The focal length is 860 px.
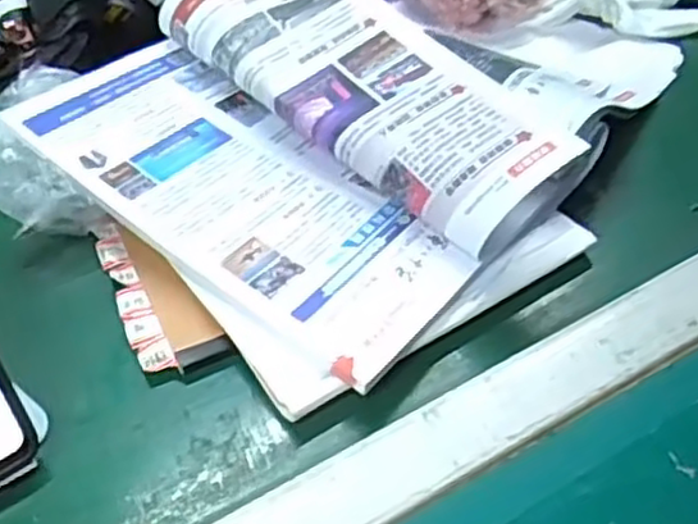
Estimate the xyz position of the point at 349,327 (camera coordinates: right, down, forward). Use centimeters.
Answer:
(0.0, 3.2, 42.3)

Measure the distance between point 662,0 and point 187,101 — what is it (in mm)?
342

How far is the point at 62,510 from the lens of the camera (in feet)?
1.265

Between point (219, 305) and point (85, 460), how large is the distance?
0.100 metres

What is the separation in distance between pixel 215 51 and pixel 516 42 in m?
0.223

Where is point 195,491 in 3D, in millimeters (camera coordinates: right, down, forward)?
(-70, 104, 391)

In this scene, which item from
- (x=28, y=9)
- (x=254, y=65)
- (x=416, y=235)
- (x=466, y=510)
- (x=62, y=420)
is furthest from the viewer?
(x=28, y=9)

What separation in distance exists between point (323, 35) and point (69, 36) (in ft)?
0.588

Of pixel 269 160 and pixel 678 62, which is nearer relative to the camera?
pixel 269 160

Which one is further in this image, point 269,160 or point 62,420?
point 269,160

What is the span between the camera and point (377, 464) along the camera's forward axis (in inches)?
15.30

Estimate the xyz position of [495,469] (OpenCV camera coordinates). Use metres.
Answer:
(0.064, 0.091, 0.387)

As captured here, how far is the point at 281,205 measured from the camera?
0.482 metres

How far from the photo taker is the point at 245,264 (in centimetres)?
45.2

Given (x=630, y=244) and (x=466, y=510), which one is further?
(x=630, y=244)

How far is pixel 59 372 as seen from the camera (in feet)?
1.430

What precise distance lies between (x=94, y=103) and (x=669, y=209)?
348 millimetres

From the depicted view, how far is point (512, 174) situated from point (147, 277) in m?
0.202

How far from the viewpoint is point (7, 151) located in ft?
1.655

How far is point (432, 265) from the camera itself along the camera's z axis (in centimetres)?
44.9

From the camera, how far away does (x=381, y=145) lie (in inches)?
18.23

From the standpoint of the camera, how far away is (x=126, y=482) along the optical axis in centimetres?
39.4

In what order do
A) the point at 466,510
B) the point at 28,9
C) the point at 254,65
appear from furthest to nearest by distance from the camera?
the point at 28,9 > the point at 254,65 > the point at 466,510
